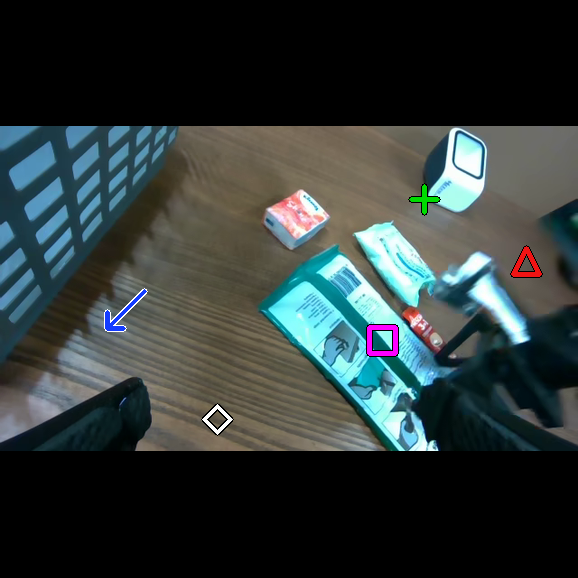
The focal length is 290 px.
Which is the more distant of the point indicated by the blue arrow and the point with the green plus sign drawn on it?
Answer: point with the green plus sign drawn on it
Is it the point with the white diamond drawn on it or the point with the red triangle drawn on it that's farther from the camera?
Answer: point with the red triangle drawn on it
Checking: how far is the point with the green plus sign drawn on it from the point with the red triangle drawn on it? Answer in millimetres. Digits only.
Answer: 248
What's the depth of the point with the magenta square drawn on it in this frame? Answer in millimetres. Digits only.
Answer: 325
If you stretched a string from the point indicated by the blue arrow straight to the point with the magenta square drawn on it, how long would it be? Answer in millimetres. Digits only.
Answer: 270
